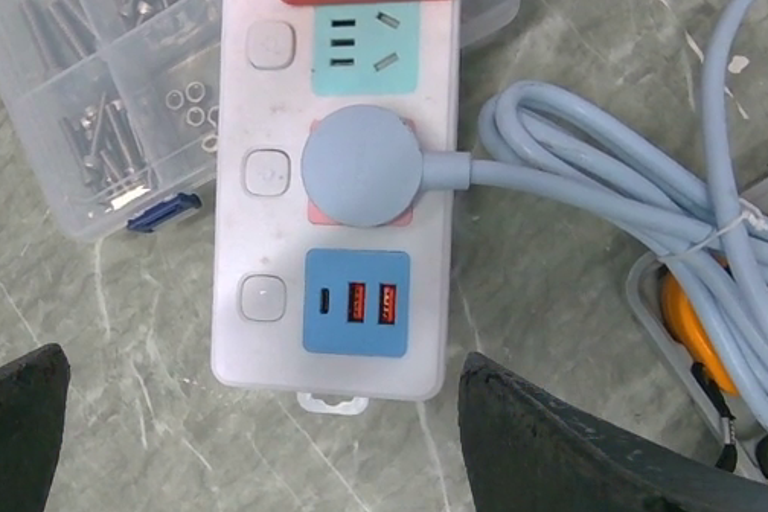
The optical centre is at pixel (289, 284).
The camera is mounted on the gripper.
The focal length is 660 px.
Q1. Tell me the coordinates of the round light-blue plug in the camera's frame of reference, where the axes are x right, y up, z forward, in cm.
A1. (2.4, 3.4, 19.4)

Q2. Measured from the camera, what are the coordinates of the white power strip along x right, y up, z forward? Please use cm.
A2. (-0.5, -0.9, 21.9)

